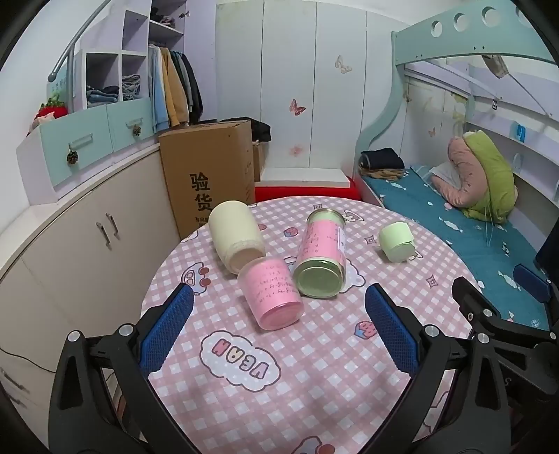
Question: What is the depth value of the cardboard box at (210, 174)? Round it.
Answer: The cardboard box at (210, 174) has a depth from the camera of 40 inches.

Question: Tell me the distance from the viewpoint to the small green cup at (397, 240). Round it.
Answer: The distance between the lens and the small green cup at (397, 240) is 12 inches.

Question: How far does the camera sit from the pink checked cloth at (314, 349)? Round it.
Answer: The camera sees the pink checked cloth at (314, 349) at a depth of 8 inches.

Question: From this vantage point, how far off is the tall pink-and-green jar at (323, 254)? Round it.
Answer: Relative to the camera, the tall pink-and-green jar at (323, 254) sits at a depth of 10 inches.

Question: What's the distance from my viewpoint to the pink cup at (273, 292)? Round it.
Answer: The pink cup at (273, 292) sits 9 inches from the camera.

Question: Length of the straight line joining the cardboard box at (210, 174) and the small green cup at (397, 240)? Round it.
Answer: A string stretched from the cardboard box at (210, 174) to the small green cup at (397, 240) would measure 37 inches.

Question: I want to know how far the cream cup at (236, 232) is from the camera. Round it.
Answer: The cream cup at (236, 232) sits 12 inches from the camera.

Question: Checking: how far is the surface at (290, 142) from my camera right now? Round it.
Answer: Seen from the camera, the surface at (290, 142) lies at a depth of 63 inches.

